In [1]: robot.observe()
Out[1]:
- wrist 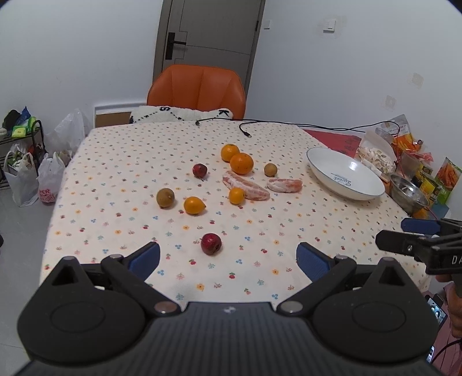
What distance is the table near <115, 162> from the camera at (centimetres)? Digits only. 37.7
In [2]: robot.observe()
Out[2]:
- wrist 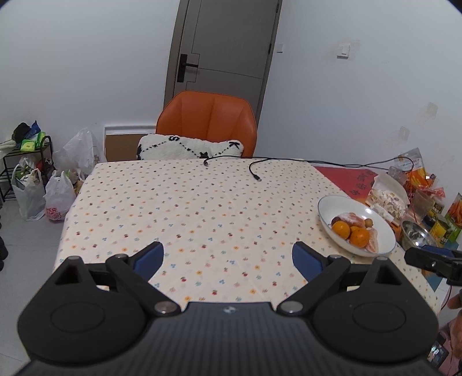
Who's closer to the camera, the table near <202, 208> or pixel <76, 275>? pixel <76, 275>
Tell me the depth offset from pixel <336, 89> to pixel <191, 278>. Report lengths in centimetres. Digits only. -82.1
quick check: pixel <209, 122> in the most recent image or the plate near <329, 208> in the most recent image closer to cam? plate near <329, 208> in the most recent image
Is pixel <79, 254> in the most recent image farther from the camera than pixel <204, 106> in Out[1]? No
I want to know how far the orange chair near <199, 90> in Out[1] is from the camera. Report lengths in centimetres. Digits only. 99.9
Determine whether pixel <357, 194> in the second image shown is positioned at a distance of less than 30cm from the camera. No
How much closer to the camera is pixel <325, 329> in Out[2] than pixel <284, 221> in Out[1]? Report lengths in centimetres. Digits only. 27.0
